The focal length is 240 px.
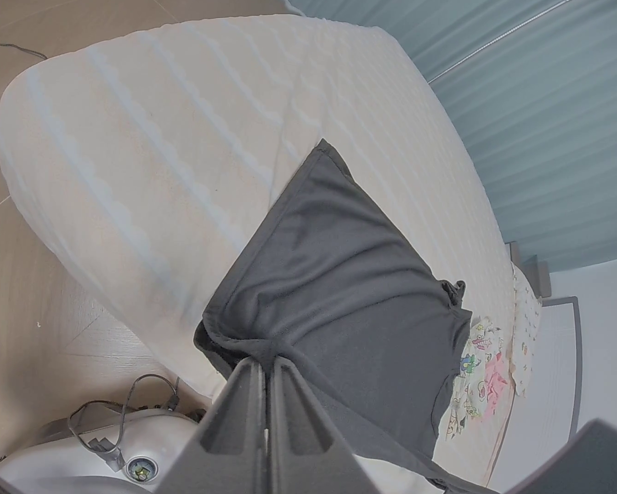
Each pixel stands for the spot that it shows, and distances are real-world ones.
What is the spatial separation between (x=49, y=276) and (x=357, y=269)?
0.669 m

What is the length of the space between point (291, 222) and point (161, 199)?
14.2cm

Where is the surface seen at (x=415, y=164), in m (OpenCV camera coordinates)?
(0.274, -0.203, 0.570)

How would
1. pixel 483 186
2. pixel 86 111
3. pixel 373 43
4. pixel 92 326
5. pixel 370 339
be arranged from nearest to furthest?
pixel 86 111 < pixel 370 339 < pixel 92 326 < pixel 373 43 < pixel 483 186

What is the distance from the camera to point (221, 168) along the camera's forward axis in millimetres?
237

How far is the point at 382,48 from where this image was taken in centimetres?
74.2

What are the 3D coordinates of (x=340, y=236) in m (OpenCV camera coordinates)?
(0.042, -0.014, 0.316)

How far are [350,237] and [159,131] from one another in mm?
267

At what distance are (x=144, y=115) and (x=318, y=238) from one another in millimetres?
239

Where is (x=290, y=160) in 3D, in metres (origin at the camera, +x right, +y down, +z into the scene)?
(-0.021, -0.113, 0.300)

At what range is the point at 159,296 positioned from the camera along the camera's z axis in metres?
0.182

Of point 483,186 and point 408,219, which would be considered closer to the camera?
point 408,219

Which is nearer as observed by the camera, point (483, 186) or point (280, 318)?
point (280, 318)

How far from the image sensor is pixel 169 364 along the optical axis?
0.665 feet

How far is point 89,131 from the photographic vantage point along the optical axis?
151 millimetres

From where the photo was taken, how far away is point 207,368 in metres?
0.205

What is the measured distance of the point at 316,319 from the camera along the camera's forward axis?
271 millimetres

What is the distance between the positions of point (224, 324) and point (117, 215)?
0.139 m

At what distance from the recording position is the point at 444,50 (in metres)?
1.068

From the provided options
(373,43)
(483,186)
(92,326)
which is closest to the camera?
(92,326)

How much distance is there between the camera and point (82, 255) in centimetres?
15.5

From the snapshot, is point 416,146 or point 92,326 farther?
point 416,146

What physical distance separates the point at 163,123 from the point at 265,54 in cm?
23.6
